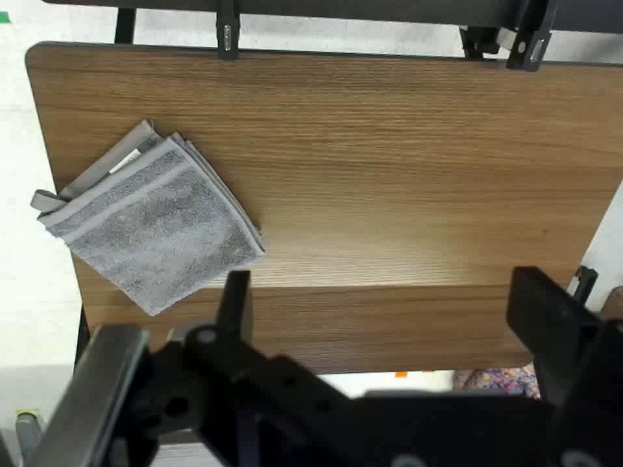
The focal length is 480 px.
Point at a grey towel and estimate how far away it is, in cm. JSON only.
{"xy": [165, 227], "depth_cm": 50.8}
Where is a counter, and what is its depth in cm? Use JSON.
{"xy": [405, 168], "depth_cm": 51.1}
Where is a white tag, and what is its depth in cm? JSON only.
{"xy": [126, 161], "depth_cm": 47.9}
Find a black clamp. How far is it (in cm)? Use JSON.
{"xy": [228, 29], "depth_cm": 40.3}
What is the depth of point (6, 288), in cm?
135.5
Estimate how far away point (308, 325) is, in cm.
63.1
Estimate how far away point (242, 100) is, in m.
0.454
